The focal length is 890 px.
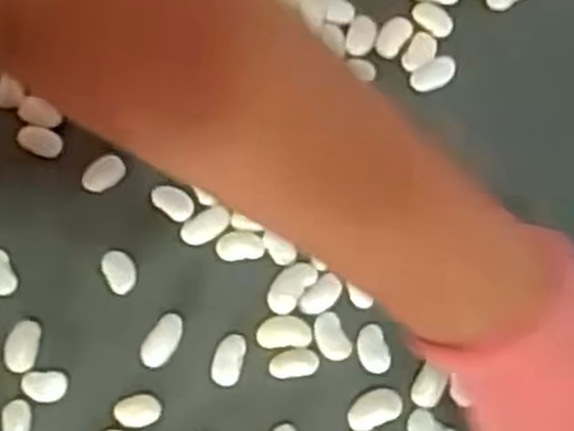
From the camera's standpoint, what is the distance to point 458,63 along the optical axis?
0.408 meters

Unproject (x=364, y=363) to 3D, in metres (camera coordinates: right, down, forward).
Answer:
(0.033, 0.062, 0.372)

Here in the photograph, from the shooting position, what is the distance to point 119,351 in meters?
0.387

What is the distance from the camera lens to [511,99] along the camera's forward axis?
405mm

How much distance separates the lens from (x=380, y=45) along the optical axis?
1.343 ft

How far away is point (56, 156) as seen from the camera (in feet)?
1.345

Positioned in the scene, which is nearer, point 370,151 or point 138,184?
point 370,151

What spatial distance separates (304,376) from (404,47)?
0.156 metres

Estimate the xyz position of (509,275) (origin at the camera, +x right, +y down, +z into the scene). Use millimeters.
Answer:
(71, 19, 280)

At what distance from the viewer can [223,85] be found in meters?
0.288

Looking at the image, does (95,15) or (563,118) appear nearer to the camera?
(95,15)

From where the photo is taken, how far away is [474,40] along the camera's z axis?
0.410 m

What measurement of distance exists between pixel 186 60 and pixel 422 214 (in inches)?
3.56

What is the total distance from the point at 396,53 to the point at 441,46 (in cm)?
2.2

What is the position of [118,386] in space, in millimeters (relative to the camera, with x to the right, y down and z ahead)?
(-70, 72, 383)

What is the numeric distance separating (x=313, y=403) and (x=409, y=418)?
40 mm

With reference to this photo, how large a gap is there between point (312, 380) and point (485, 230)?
12.8cm

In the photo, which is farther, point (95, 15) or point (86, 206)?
point (86, 206)

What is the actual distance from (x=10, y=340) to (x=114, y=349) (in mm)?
43

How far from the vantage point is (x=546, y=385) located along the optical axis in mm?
296

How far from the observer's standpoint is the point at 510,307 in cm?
28.3
